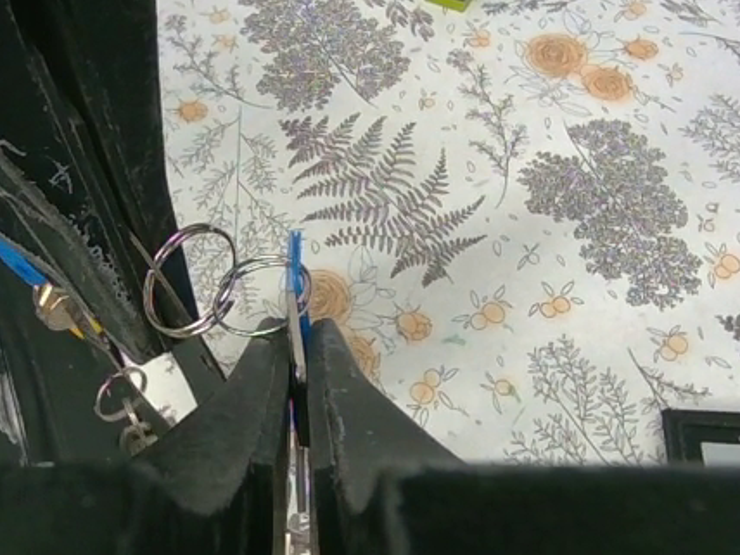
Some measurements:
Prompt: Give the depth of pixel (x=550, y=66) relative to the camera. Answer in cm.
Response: 50.5 cm

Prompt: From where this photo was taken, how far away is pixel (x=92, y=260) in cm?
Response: 14.4 cm

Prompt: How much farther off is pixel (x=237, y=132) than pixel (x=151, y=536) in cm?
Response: 46.2 cm

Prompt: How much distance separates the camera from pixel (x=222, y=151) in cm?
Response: 48.8 cm

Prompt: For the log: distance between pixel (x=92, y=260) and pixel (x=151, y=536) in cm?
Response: 12.2 cm

